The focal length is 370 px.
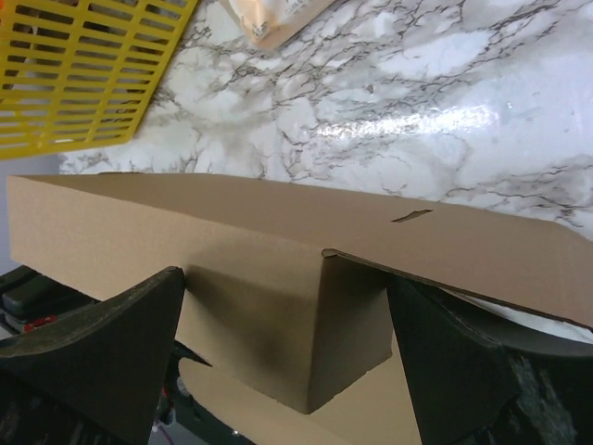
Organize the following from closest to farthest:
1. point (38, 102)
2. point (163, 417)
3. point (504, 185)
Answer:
point (504, 185) → point (38, 102) → point (163, 417)

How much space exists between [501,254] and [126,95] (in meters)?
0.414

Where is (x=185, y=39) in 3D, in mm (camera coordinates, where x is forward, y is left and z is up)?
(397, 125, 204)

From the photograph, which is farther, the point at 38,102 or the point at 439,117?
the point at 38,102

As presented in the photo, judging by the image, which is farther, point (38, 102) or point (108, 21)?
point (38, 102)

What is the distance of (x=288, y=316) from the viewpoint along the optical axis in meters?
0.123

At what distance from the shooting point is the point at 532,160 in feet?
0.746

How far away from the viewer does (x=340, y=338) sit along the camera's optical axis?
0.131 m

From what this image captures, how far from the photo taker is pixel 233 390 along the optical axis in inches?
16.99

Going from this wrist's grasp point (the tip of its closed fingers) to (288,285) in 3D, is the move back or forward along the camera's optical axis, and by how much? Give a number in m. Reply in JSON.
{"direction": "back", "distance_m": 0.028}

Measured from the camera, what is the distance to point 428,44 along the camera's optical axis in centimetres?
25.3

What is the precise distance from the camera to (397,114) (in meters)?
0.274

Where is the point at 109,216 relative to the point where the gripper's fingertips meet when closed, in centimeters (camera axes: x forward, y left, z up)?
(3.3, 8.9, 2.4)

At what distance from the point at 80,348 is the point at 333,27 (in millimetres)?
294

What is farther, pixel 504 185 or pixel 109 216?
pixel 504 185

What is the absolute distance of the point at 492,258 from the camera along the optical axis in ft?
0.418

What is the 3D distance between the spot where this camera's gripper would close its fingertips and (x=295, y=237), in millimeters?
30

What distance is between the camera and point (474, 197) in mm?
252

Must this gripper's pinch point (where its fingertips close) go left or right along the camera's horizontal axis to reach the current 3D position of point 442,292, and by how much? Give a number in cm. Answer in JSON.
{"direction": "right", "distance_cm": 4.8}

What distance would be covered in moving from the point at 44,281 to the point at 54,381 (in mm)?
240

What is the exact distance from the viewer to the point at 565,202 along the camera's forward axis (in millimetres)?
221

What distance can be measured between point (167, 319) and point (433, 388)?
8.9 cm

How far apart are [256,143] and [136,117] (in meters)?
0.189

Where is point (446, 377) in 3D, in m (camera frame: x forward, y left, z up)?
(0.089, -0.036, -0.038)

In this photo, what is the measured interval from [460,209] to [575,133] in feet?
0.252

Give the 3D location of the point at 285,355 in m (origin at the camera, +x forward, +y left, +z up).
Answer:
(0.125, 0.005, -0.045)

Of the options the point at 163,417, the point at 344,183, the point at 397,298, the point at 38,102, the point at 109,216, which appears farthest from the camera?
the point at 163,417
